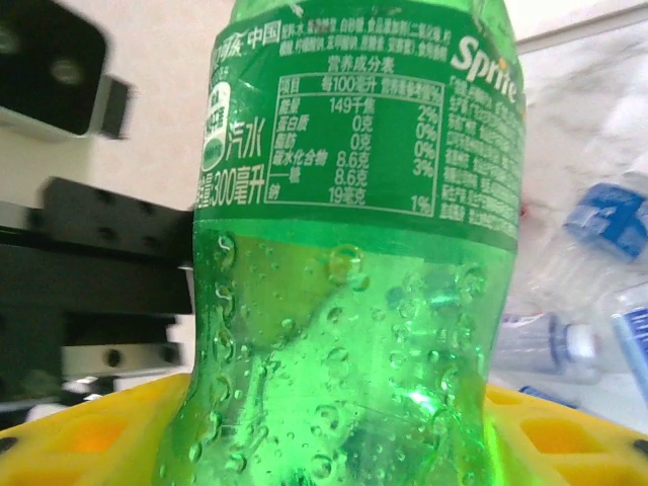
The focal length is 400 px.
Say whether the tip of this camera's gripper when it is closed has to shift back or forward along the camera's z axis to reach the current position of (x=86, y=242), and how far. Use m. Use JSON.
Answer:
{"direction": "forward", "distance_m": 0.031}

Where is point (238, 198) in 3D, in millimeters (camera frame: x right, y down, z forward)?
(-13, -7, 61)

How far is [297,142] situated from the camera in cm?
5.8

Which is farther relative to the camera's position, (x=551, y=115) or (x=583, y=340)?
(x=551, y=115)

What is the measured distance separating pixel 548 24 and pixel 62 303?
648 millimetres

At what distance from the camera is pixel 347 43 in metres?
0.058

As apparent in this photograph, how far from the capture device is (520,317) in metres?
0.366

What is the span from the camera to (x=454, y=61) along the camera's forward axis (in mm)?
60

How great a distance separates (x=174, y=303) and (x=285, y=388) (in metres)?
0.102

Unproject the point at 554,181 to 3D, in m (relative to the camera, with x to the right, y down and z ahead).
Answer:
(0.260, -0.073, 0.447)

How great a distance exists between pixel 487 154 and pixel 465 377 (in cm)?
3.6

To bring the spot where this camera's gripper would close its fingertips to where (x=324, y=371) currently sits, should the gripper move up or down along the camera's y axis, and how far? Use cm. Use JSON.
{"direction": "up", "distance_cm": 1.8}

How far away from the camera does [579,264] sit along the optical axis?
0.392 metres

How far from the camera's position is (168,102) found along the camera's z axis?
61.8cm

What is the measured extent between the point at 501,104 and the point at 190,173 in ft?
2.110

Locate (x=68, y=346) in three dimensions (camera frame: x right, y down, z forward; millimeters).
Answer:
(-75, 29, 115)

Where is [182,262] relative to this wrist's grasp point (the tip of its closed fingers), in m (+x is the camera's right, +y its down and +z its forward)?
(-0.055, -0.030, 0.061)

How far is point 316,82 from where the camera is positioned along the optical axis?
0.058 metres

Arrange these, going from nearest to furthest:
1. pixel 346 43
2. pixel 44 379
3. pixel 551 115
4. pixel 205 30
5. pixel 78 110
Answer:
pixel 346 43
pixel 44 379
pixel 78 110
pixel 551 115
pixel 205 30

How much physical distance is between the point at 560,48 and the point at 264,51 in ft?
1.954

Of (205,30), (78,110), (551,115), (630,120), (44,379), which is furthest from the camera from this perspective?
(205,30)

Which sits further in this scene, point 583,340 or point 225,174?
point 583,340

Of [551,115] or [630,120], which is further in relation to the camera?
[551,115]

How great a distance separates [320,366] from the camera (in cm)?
5.7

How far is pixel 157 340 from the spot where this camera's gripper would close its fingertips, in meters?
0.077

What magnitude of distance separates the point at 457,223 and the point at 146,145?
63.5 centimetres

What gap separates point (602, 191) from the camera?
34.5 cm
